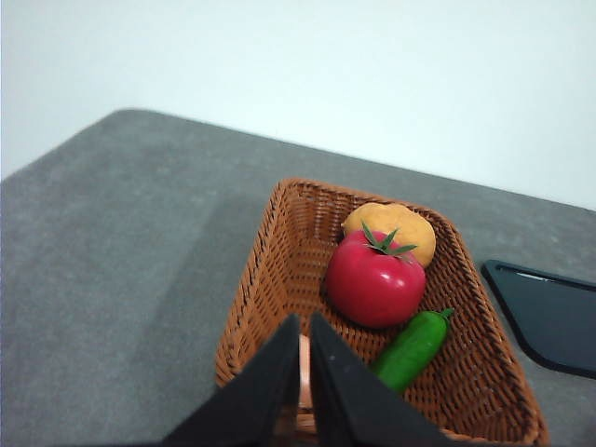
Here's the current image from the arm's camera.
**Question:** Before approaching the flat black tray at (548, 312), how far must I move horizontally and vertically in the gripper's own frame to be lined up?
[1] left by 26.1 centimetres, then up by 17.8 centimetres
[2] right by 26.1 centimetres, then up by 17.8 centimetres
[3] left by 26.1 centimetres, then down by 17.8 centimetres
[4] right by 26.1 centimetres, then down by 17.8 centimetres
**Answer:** 4

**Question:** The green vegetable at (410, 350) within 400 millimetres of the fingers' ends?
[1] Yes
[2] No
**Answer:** 1

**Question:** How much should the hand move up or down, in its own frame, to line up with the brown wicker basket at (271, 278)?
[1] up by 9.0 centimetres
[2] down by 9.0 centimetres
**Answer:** 2

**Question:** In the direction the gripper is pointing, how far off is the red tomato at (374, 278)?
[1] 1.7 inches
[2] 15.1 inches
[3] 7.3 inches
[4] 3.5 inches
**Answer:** 3

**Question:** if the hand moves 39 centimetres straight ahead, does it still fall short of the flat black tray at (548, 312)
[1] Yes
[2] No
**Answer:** 2

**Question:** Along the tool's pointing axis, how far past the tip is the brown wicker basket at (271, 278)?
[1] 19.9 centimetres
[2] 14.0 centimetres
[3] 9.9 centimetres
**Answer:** 1

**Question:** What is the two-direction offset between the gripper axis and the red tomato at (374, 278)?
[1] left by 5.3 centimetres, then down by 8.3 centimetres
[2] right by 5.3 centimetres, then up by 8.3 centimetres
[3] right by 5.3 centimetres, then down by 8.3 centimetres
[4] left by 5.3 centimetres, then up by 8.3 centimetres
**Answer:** 3

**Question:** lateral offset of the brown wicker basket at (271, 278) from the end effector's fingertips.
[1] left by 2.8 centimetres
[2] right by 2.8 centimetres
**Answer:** 1

